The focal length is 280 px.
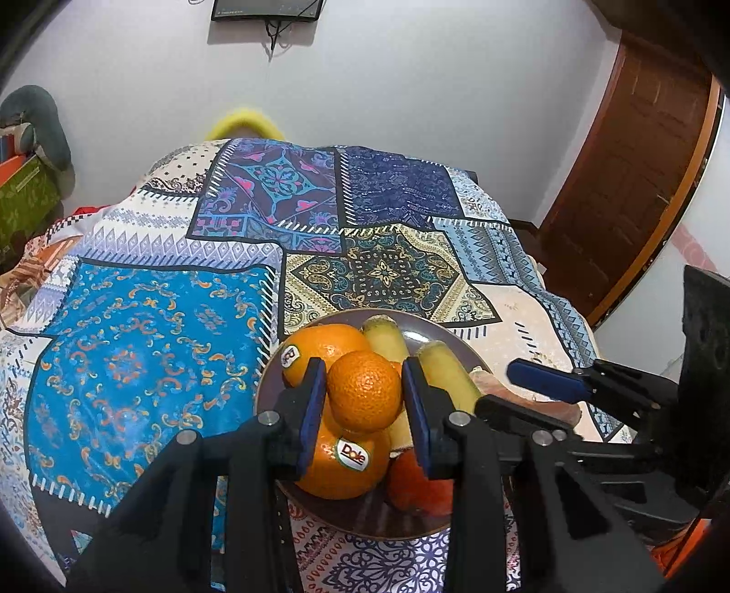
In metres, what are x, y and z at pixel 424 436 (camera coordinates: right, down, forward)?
(0.017, 0.042, 0.073)

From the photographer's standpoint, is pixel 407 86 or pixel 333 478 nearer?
pixel 333 478

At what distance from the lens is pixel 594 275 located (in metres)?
1.41

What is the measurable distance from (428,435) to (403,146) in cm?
137.8

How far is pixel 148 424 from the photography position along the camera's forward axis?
135 mm

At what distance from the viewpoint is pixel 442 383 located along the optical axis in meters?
0.18

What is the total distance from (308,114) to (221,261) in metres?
1.00

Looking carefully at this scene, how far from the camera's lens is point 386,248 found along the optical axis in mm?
355

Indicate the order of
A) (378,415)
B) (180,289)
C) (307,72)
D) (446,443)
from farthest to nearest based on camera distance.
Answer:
1. (307,72)
2. (180,289)
3. (378,415)
4. (446,443)

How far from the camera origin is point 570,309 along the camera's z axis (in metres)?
0.34

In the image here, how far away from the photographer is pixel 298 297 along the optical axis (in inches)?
10.97

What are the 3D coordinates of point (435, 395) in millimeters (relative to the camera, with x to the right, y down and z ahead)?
(24, 35, 91)

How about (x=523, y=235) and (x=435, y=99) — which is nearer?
(x=435, y=99)

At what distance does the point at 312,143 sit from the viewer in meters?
1.08

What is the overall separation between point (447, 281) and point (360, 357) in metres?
0.24

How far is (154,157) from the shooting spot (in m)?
0.83

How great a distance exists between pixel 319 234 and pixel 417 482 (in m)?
0.30

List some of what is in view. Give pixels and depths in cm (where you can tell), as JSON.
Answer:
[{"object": "patchwork cloth", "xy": [151, 356], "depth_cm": 16.9}, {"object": "dark plate", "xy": [269, 388], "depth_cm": 18.3}, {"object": "Dole-stickered orange", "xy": [338, 461], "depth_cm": 11.9}, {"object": "brown door", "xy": [639, 183]}]
